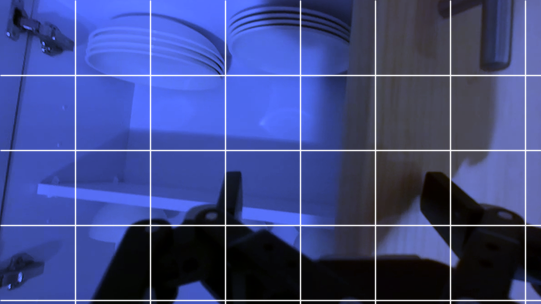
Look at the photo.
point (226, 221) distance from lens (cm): 11.2
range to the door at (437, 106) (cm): 17.1
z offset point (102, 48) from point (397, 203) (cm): 34.5
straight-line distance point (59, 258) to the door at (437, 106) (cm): 61.8
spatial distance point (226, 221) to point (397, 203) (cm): 8.9
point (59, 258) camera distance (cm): 55.8
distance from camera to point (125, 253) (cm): 9.4
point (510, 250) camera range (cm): 9.1
